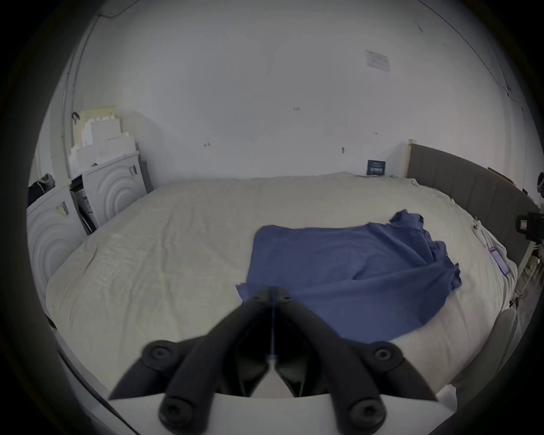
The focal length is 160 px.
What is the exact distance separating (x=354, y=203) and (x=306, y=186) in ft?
0.92

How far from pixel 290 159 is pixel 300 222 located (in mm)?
701

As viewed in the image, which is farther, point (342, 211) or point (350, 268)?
point (342, 211)

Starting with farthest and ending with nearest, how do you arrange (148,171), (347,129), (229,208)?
(148,171)
(347,129)
(229,208)

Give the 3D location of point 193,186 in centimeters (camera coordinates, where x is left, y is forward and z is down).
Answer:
(50.6, 94.2, -20.4)

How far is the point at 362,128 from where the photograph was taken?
929 millimetres

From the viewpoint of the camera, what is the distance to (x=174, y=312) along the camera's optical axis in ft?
0.79

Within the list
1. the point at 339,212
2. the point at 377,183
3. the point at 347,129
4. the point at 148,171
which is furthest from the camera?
the point at 148,171

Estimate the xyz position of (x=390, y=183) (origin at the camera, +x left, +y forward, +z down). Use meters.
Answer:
(-0.765, 0.843, -0.224)

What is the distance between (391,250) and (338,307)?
0.25 metres

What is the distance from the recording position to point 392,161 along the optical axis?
40.25 inches

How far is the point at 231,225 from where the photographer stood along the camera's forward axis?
20.06 inches

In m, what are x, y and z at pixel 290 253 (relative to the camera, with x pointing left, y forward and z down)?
(-0.045, 0.385, 0.086)

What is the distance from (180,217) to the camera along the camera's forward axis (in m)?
0.57

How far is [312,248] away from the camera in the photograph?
15.55 inches

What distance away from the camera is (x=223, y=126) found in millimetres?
958

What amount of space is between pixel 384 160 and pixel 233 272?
4.349 ft

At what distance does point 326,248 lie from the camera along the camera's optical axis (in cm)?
39.1

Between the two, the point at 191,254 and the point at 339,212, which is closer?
the point at 191,254

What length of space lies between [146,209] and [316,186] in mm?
919

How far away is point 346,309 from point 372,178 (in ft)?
3.25

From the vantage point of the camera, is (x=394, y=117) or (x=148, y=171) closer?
(x=394, y=117)

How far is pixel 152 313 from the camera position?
0.750 feet
